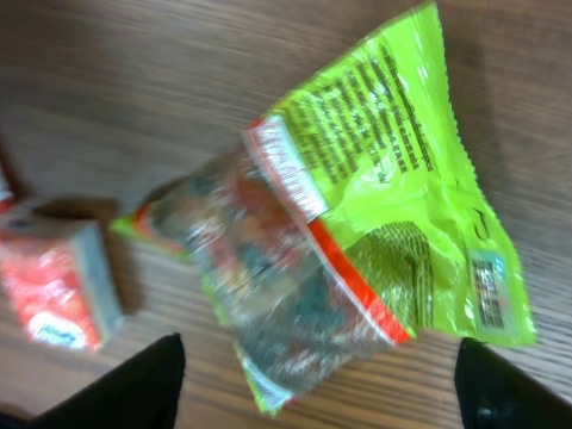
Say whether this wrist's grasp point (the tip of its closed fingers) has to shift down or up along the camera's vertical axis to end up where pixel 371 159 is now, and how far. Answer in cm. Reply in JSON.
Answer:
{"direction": "up", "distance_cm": 5.5}

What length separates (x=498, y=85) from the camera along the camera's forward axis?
0.478 feet

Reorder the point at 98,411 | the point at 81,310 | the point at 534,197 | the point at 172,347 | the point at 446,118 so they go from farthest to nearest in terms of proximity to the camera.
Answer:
the point at 81,310 → the point at 534,197 → the point at 446,118 → the point at 172,347 → the point at 98,411

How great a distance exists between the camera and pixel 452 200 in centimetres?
13.8

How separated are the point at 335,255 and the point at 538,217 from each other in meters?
0.092

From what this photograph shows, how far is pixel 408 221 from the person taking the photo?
0.487 ft

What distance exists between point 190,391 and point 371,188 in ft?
0.681

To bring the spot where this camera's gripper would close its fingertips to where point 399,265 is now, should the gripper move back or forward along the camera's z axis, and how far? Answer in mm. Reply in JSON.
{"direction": "forward", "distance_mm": 63}

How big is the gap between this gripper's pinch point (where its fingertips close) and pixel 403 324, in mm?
80

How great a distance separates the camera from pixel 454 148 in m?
0.132

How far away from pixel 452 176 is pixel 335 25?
0.251 feet

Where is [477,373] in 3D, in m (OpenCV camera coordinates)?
(0.040, 0.034, 0.078)

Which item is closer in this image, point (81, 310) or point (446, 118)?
point (446, 118)

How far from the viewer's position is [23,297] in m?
0.225

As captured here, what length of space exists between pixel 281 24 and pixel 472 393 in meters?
0.147

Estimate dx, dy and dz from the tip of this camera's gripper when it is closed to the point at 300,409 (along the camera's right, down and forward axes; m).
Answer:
(0.002, 0.093, 0.157)

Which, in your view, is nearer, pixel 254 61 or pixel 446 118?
pixel 446 118

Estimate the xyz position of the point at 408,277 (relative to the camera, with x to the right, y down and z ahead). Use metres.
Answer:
(0.051, 0.026, 0.158)

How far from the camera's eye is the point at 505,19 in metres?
0.136

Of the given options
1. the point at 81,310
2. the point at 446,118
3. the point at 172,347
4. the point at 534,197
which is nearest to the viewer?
the point at 172,347

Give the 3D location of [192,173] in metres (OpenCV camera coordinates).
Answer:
(-0.047, -0.021, 0.200)

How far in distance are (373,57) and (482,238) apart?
7.6cm

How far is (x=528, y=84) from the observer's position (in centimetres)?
14.2

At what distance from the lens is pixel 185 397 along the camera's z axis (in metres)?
0.276

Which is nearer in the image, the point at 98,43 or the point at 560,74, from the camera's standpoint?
the point at 560,74

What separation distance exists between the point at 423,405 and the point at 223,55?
0.221 m

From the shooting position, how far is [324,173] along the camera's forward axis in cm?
15.1
